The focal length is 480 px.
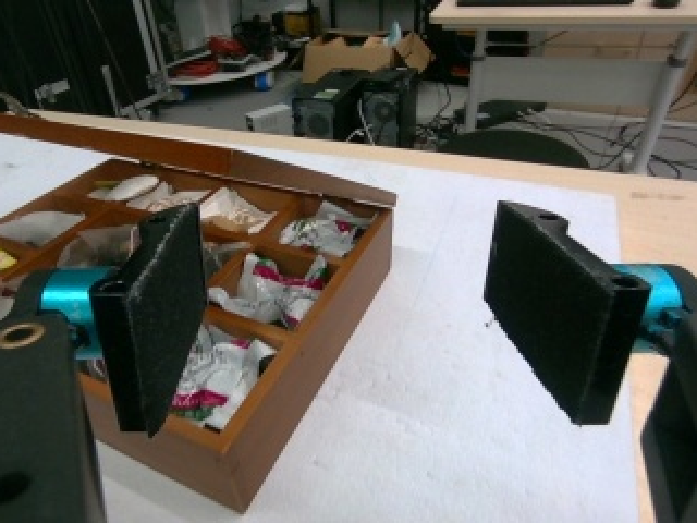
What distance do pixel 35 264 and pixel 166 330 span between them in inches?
9.91

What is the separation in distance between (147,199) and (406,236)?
0.20 m

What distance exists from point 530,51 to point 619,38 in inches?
13.05

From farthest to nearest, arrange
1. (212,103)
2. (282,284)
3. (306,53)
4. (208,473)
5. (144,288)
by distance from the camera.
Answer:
(212,103)
(306,53)
(282,284)
(208,473)
(144,288)

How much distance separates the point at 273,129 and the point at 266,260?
206.8 cm

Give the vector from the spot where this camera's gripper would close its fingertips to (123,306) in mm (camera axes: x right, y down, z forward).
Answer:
(-35, 1, -41)

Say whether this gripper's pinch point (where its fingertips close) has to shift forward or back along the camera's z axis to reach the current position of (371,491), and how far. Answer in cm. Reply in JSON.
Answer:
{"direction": "forward", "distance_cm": 10.5}

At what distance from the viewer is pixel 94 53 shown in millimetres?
2187

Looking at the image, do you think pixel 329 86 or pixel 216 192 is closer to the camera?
pixel 216 192

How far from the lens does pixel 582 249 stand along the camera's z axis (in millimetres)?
88

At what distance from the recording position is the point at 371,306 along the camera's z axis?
317mm

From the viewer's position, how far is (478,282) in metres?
0.34

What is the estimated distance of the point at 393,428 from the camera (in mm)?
243

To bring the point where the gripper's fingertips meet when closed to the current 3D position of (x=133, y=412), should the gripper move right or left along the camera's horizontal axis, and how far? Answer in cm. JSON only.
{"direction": "left", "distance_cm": 3.6}

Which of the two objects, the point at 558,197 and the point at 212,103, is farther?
the point at 212,103

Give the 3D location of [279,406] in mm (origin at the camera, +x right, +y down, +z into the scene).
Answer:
(-32, 66, 216)

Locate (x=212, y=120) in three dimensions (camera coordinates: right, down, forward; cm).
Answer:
(-76.4, -78.7, 259.2)

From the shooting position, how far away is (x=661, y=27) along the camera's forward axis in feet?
3.77

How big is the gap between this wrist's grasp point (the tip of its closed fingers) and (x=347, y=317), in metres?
0.17

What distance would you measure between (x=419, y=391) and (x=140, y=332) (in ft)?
0.68

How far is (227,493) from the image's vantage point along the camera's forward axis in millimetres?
201

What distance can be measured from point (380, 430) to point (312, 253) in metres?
0.10

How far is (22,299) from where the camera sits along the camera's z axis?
80 millimetres

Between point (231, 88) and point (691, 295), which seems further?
point (231, 88)

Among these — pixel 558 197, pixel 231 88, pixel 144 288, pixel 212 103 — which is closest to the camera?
pixel 144 288

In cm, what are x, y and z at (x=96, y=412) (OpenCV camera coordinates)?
(-11.9, 7.2, 21.4)

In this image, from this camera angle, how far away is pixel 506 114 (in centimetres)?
229.8
